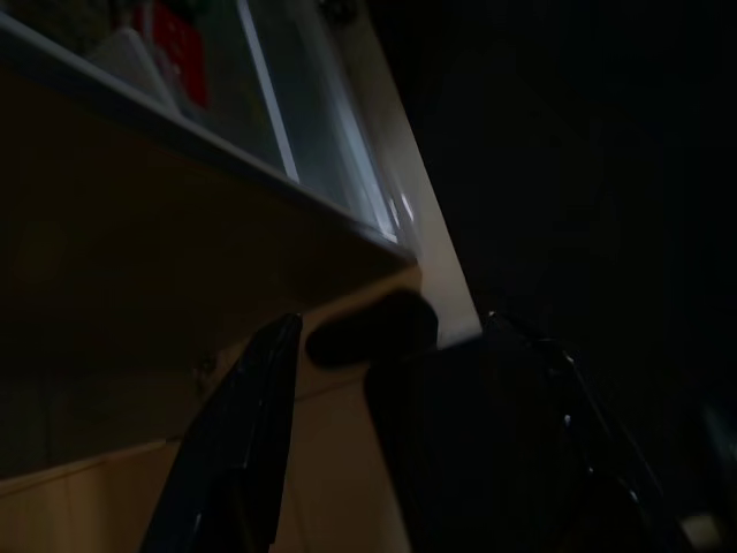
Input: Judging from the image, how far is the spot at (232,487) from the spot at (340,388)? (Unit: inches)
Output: 26.1 inches
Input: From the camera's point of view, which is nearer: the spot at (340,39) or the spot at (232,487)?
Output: the spot at (232,487)
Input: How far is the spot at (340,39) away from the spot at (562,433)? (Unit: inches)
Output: 31.3 inches
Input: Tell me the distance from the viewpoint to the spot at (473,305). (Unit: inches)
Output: 25.9 inches
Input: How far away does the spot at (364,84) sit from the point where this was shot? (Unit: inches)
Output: 29.1 inches
